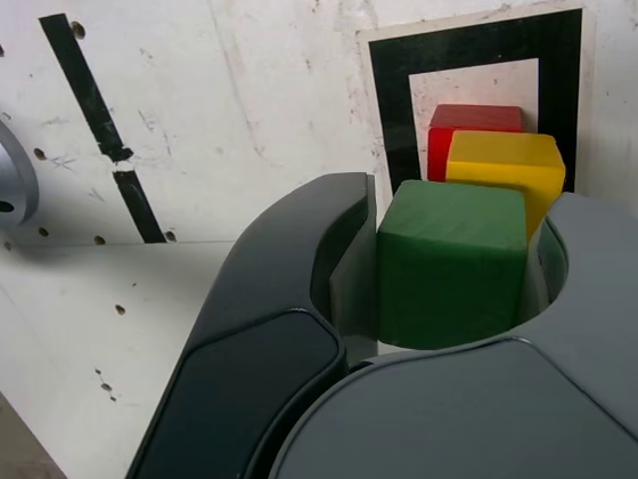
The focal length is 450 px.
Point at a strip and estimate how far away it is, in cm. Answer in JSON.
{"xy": [128, 181], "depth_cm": 29.5}
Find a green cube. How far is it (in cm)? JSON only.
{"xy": [454, 270], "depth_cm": 11.1}
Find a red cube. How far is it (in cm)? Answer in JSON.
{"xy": [449, 119], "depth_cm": 19.6}
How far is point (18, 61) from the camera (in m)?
0.269
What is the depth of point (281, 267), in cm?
8.5
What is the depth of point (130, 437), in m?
0.465
